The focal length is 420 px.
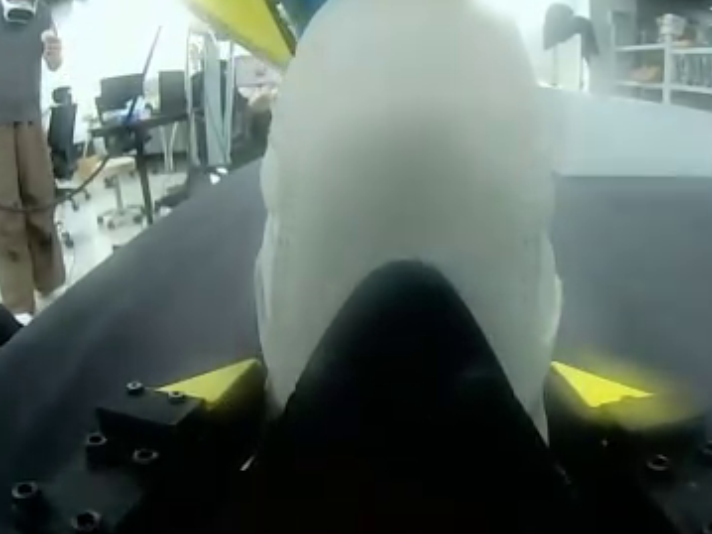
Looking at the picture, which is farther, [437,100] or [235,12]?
[235,12]

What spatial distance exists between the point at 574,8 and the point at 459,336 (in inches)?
204.00

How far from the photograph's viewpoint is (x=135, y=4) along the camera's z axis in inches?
142.90

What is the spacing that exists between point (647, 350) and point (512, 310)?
111 mm

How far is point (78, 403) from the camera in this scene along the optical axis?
0.13 metres

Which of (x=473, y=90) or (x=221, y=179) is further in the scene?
(x=221, y=179)

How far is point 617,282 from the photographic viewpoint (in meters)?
0.20

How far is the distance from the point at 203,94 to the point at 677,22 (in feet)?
13.35

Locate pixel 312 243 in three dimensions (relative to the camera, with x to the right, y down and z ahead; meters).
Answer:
(-0.008, -0.004, 0.080)

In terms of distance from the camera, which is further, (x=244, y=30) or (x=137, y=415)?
(x=244, y=30)

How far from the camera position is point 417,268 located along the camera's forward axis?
2.97 inches

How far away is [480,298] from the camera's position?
0.255 feet

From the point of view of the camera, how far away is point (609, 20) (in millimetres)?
3578

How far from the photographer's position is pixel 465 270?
0.249 feet

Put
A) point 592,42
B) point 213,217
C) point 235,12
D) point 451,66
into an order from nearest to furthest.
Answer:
point 451,66
point 235,12
point 213,217
point 592,42

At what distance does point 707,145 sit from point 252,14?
0.63m

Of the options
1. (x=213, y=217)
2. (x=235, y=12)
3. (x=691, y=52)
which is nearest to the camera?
(x=235, y=12)

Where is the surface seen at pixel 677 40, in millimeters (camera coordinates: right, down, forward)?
(2986, -2080, 2633)

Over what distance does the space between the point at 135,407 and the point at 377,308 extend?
0.177 feet

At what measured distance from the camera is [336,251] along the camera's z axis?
0.08 meters

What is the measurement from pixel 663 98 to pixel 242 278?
457.7cm

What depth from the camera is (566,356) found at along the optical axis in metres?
0.15

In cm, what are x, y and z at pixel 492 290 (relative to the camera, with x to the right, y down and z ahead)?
(2.6, 0.5, 7.8)
